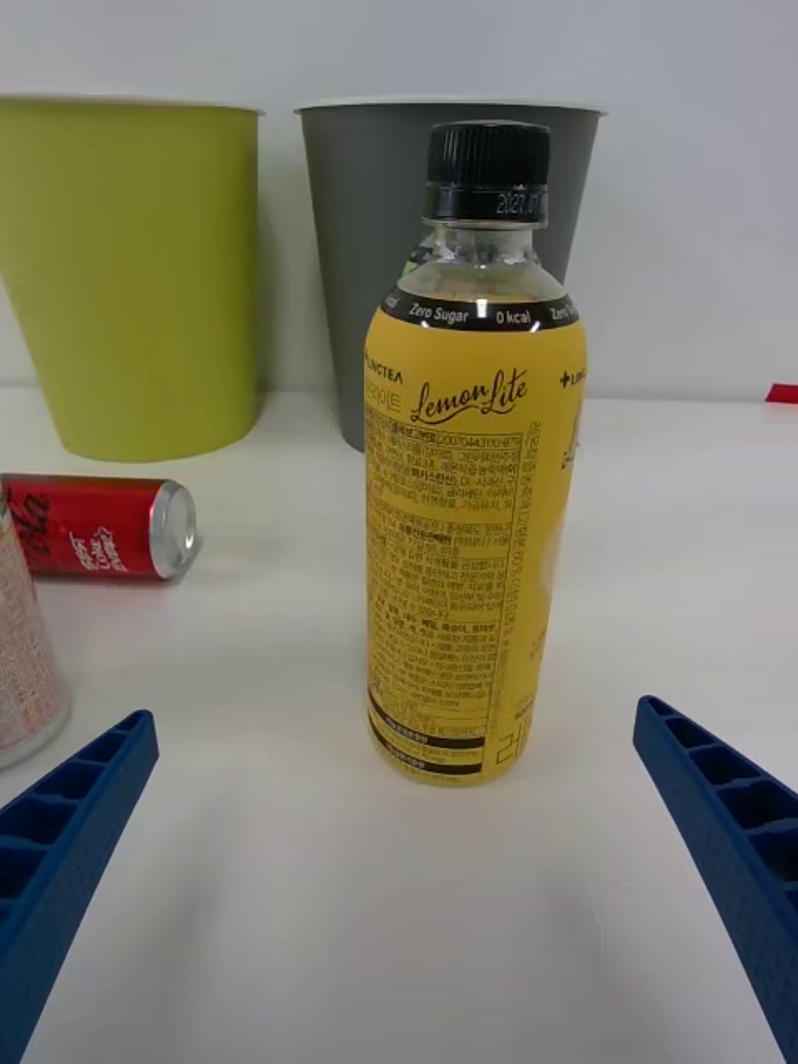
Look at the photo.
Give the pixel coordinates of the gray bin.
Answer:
356,250
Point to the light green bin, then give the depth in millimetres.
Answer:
135,275, 418 mm
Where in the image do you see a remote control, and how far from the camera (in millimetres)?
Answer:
No remote control in view.
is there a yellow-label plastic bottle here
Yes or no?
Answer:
Yes.
